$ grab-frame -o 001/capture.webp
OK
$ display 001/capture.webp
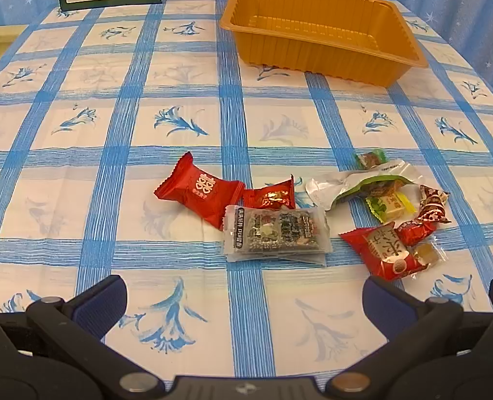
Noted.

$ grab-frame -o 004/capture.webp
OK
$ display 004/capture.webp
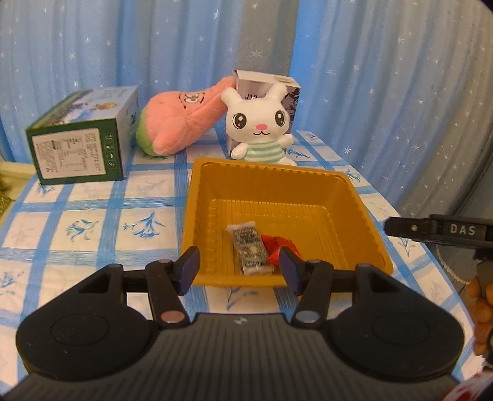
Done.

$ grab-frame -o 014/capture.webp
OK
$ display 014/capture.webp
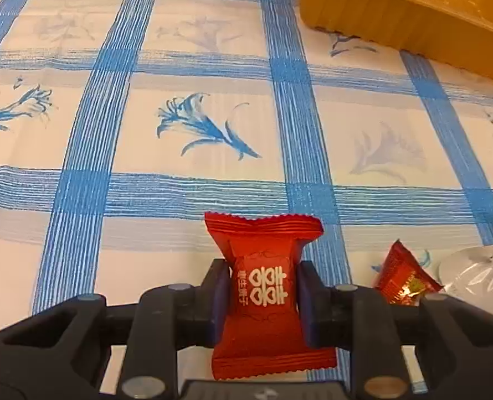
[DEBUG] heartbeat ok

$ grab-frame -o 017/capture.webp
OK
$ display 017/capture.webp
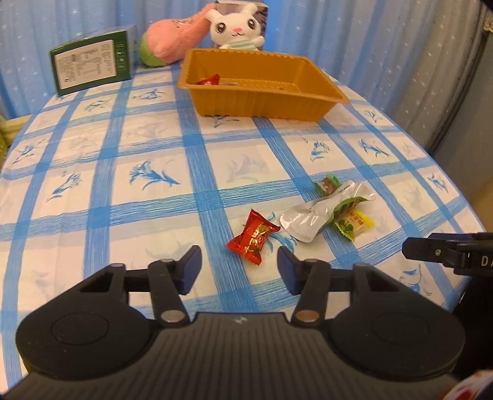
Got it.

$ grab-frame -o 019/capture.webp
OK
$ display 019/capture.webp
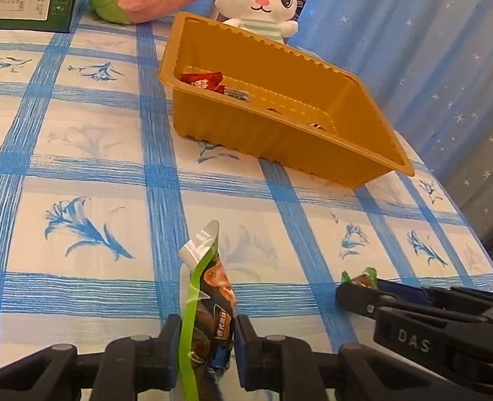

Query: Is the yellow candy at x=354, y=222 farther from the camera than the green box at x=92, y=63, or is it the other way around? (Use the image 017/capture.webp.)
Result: The green box.
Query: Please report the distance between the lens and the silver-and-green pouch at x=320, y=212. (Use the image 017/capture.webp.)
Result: Roughly 21.1 cm from the viewpoint.
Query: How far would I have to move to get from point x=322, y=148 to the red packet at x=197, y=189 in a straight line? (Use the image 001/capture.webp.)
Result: It's about 15.3 cm.
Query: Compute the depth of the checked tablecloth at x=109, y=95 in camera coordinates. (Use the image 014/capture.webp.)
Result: Somewhere near 24.1 cm.
